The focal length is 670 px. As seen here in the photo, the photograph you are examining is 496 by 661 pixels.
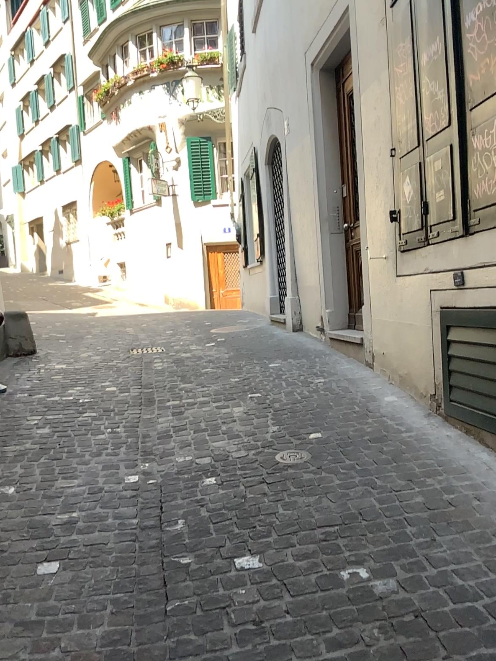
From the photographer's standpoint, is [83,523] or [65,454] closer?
[83,523]

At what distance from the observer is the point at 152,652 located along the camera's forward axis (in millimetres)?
2044

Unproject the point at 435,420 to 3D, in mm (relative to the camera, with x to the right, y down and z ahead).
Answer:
(1133, 544, 4013)

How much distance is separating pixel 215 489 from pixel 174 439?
0.84m

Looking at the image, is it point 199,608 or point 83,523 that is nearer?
point 199,608

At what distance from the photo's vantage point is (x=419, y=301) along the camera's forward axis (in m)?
4.21

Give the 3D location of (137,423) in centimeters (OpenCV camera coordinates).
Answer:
(-72, 61, 436)

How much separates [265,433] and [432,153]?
1.88 meters

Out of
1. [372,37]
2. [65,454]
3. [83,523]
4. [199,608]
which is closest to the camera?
[199,608]

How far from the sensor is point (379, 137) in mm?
4835

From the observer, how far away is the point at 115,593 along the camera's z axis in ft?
7.82

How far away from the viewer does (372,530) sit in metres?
2.65

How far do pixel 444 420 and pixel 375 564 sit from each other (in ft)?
5.69

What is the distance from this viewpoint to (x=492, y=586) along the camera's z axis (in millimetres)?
2193

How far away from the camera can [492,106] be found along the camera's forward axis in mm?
3027

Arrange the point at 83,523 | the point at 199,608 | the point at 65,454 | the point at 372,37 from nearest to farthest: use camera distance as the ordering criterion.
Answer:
the point at 199,608 < the point at 83,523 < the point at 65,454 < the point at 372,37

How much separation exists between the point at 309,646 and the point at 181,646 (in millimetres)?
402

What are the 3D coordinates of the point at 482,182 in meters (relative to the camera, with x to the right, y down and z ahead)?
(1.11, -0.71, 3.18)

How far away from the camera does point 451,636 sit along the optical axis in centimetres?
196

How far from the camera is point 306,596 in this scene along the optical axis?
7.41 feet

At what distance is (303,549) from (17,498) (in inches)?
58.9

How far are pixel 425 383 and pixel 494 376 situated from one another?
38.3 inches
